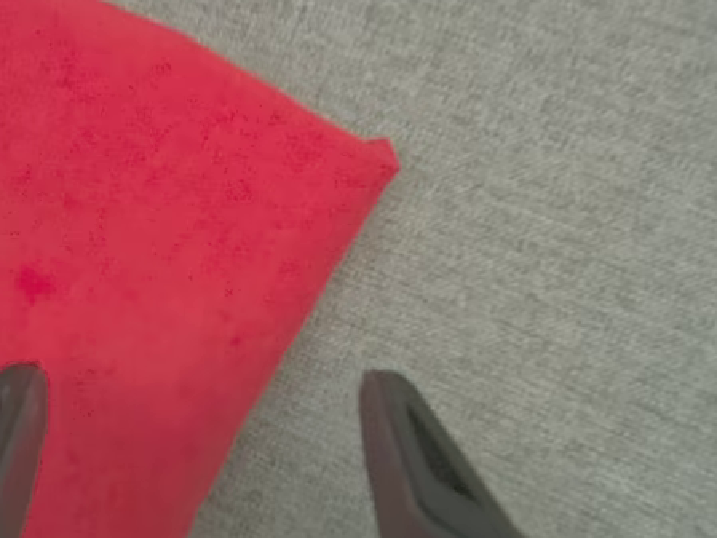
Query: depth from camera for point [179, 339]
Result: About 5.4 in
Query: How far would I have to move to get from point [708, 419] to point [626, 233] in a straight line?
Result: About 1.3 in
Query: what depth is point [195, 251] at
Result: About 5.4 in
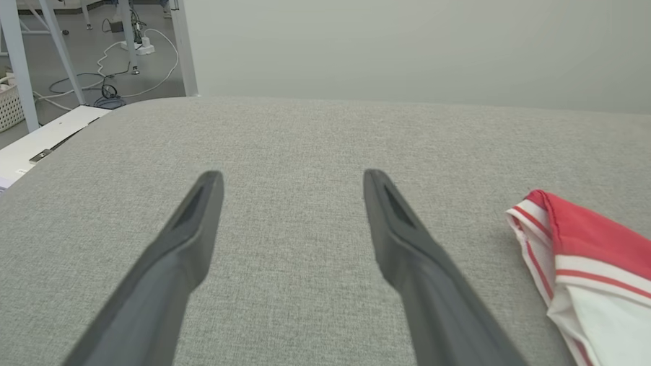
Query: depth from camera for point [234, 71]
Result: About 27.8 in
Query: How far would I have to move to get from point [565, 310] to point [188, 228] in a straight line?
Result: About 8.8 in
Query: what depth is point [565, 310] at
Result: About 8.5 in
